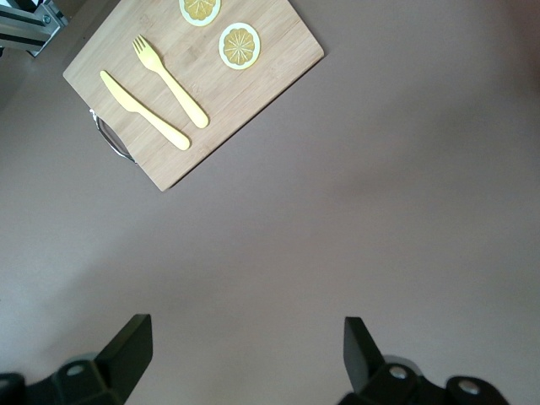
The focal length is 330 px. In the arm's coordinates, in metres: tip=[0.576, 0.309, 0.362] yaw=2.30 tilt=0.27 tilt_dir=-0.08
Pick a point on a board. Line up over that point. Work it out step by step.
Board: at (270, 60)
Spot straight below the gripper: (308, 173)
Error right in the picture ≈ -0.054 m
Error up in the picture ≈ 0.161 m
Picture right, in the arm's axes = (cos(yaw), sin(yaw)) = (cos(2.30), sin(2.30)) = (-0.666, 0.746)
Picture up, in the arm's axes = (-sin(yaw), cos(yaw)) = (-0.746, -0.666)
Move = error right * picture right + error up * picture up = -0.054 * (-0.666, 0.746) + 0.161 * (-0.746, -0.666) = (-0.084, -0.148) m
Target = tip + move = (0.576, 0.309) + (-0.084, -0.148) = (0.492, 0.161) m
Length of the move = sqrt((-0.084)^2 + (-0.148)^2) = 0.170 m
Already lined up (within 0.02 m)? 0.170 >= 0.02, so no
